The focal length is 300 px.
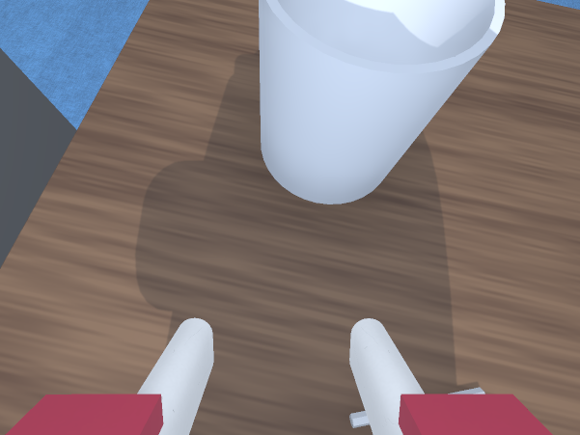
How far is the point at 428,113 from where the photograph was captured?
10.1 centimetres

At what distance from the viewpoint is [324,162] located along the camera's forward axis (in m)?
0.121

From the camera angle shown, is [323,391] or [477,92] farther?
[477,92]

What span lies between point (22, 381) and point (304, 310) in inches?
4.61

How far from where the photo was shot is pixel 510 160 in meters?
0.177

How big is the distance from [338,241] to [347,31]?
10.0 centimetres

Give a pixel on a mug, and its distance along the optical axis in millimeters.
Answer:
(356, 100), 88 millimeters

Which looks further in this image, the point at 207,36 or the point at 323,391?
the point at 207,36

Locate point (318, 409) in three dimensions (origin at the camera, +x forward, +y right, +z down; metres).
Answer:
(0.125, 0.012, 0.079)

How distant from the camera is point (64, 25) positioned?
1.332 m

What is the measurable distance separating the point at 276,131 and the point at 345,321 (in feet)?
0.292

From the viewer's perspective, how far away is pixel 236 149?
0.165 m

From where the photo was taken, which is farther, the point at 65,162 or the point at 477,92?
the point at 477,92

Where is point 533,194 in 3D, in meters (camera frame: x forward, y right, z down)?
(0.170, 0.135, -0.013)

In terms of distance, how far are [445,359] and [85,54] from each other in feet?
5.476

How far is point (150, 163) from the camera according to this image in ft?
0.517

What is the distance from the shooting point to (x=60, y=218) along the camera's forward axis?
144 mm

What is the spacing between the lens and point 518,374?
0.447 feet
